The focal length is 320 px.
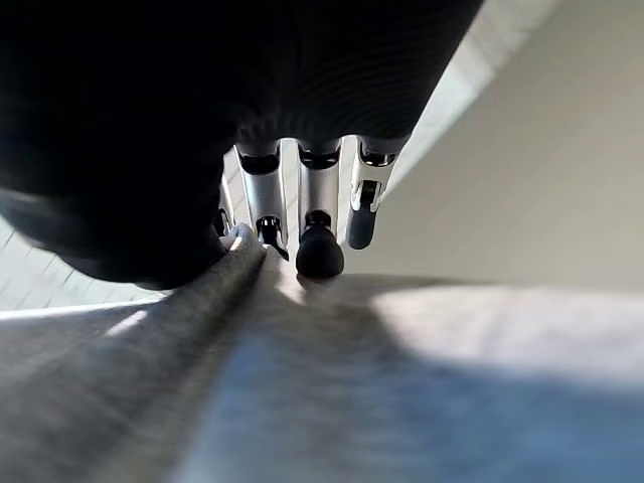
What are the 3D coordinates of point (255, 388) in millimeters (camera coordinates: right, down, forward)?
(-15, 38, 92)

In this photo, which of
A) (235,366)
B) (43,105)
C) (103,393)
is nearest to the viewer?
(43,105)

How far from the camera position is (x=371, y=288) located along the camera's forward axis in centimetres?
13.3

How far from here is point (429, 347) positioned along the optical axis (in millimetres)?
108

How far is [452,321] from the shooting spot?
0.389 ft

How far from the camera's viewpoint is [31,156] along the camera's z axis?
0.195ft

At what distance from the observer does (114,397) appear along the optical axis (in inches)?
3.03

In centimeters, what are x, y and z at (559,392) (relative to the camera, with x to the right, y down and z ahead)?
(7.6, 4.1, 9.5)

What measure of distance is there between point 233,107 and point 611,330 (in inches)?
5.28

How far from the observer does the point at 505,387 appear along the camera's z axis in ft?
0.318

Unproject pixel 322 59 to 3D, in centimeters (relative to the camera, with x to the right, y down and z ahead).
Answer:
(0.3, -4.2, 6.8)

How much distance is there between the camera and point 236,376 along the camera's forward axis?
0.095 metres

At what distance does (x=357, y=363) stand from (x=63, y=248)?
0.087 m

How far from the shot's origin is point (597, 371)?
0.098 meters

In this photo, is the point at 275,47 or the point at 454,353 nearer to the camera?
the point at 275,47

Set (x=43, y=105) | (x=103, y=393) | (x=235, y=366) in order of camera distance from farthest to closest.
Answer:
(x=235, y=366), (x=103, y=393), (x=43, y=105)

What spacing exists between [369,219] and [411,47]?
0.308 ft

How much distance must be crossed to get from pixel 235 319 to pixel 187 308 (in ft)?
0.055

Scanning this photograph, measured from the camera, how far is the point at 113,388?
0.078 metres

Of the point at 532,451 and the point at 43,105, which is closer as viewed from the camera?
the point at 43,105

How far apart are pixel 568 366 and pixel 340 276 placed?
0.083 meters

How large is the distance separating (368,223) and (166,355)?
110mm
